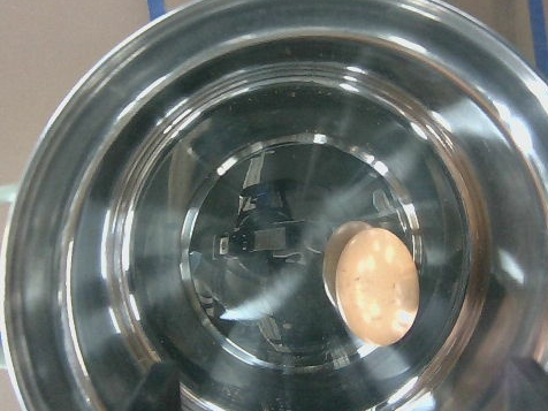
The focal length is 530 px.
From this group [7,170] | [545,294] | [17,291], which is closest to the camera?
[17,291]

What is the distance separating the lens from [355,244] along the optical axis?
11.12 inches

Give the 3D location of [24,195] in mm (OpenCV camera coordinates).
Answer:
(-90, -4, 197)

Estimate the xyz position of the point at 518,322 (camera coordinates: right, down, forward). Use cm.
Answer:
(11.2, 5.4, 24.2)

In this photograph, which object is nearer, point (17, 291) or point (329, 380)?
point (17, 291)

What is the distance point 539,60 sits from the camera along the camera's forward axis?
335mm

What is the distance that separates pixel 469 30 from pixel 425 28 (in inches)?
0.66

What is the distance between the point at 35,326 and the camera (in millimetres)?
207

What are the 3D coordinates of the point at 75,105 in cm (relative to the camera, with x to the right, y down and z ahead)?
(-7.3, -3.7, 19.8)

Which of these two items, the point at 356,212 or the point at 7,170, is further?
the point at 7,170

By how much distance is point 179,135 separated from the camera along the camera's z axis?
0.857 feet

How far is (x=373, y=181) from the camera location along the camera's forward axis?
0.296 m

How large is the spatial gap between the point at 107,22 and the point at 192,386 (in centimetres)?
21.6

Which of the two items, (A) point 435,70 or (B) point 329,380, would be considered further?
(B) point 329,380

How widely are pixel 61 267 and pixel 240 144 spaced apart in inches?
4.49

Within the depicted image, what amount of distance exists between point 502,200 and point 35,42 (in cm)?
27.9

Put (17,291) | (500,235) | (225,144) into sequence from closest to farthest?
(17,291)
(500,235)
(225,144)

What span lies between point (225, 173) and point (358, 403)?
0.142 meters

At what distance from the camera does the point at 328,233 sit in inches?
11.97

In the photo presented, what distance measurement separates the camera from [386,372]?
292mm

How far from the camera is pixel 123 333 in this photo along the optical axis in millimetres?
254

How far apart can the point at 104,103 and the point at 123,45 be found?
0.077 ft

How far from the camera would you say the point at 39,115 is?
0.325 m
